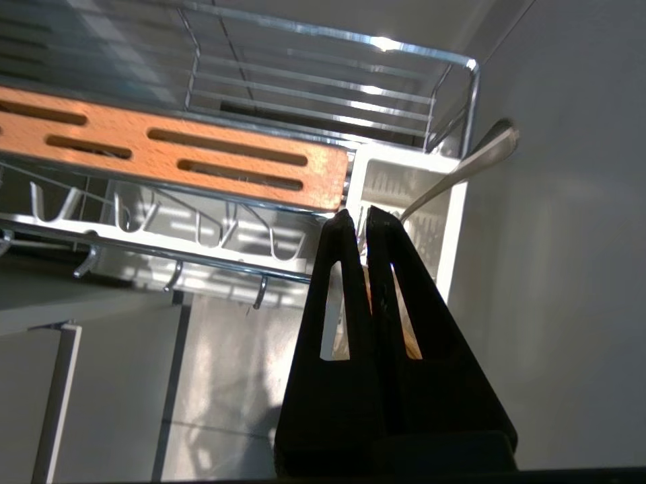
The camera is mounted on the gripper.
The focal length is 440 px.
Prompt: Estimate how far from the lens pixel (293, 314) is. (Unit: millimeters)
Response: 891mm.

Prompt: How much distance separates the camera from pixel (226, 181), in millimeters?
Response: 284mm.

Prompt: How far does the camera sit from pixel (225, 160), in millimeters?
Response: 288mm.

Prompt: Could you work out the distance between pixel (226, 181) and pixel (293, 314), in millimeters?
Response: 635mm.

Prompt: How far away from the viewer does pixel (119, 345) sit, in millimeters?
Response: 588mm.

Prompt: Find the distance between pixel (204, 157) and the camera. (Unit: millimeters)
Response: 289mm.

Prompt: How distant is pixel (225, 160) from pixel (119, 345), in millimeters?
Response: 414mm.

Prompt: distance camera pixel (188, 169)
(Unit: millimeters)
Response: 295mm.

